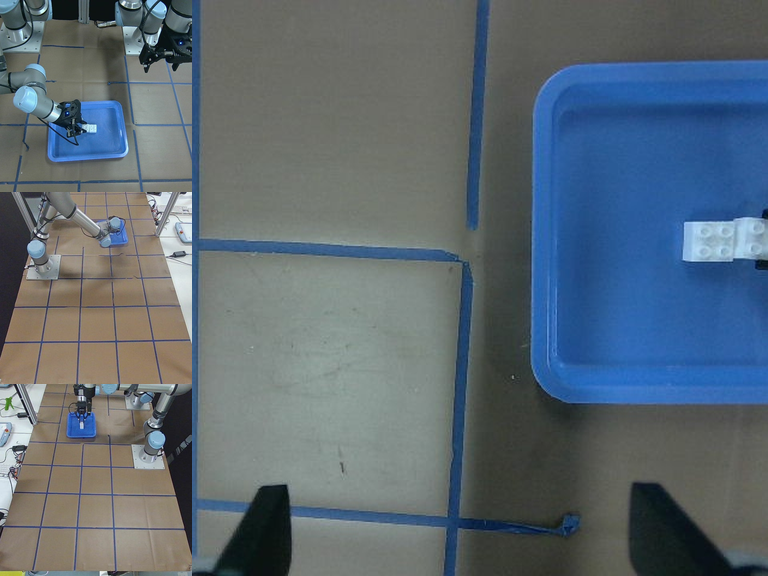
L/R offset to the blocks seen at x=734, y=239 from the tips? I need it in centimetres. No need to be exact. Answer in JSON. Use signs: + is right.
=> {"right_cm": 24}
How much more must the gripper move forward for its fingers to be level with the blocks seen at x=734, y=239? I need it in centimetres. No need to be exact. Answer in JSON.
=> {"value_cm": 29}
